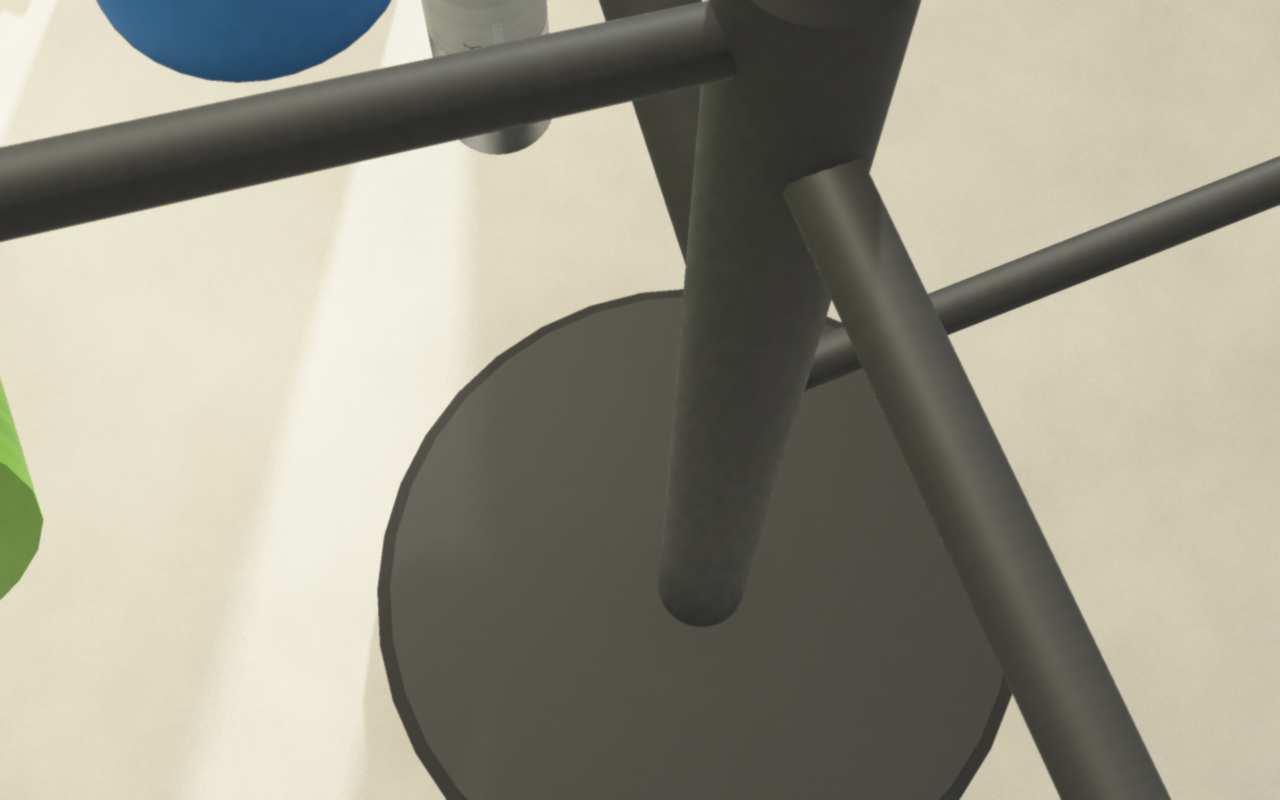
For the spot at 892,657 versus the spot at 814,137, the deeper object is the spot at 892,657.
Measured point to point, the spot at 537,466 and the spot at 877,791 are 93 mm apart.
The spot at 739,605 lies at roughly 353 mm from the camera.
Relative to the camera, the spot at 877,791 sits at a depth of 342 mm.
